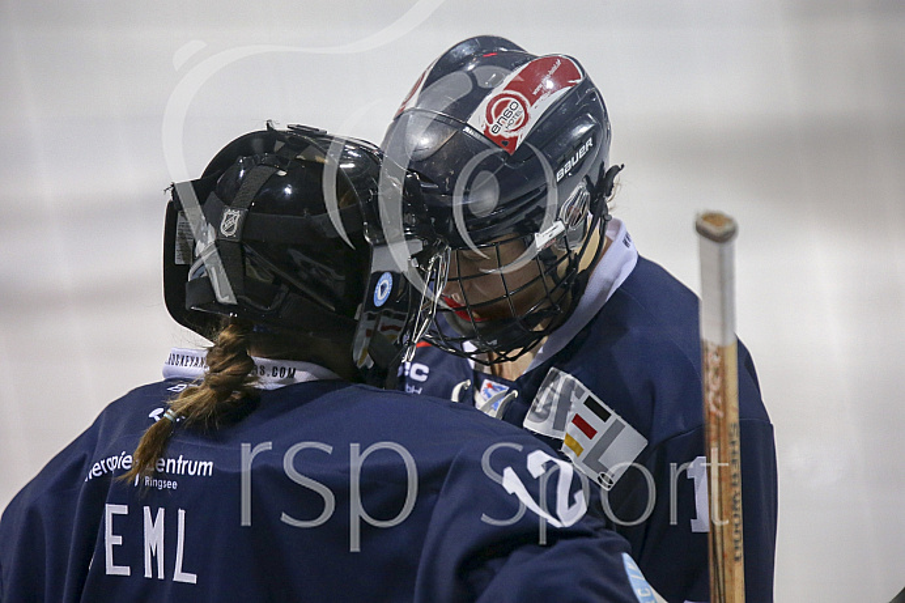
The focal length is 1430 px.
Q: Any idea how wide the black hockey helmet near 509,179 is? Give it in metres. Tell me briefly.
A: I'd say 0.21 m.
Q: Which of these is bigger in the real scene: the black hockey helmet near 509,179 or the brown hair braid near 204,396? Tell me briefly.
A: The black hockey helmet, at its longest.
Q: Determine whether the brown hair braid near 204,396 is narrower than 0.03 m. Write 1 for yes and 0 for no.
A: 0
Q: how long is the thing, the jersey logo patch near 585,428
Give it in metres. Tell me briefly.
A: About 0.13 m.
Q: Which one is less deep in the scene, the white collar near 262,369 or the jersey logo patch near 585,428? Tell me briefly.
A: The white collar is nearer the lens.
